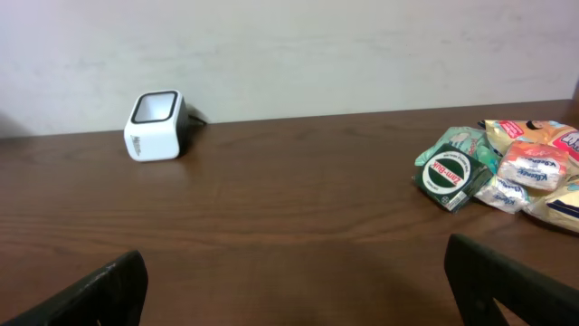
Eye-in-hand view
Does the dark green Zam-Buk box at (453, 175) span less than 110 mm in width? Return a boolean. True
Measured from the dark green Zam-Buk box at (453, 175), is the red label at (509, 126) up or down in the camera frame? up
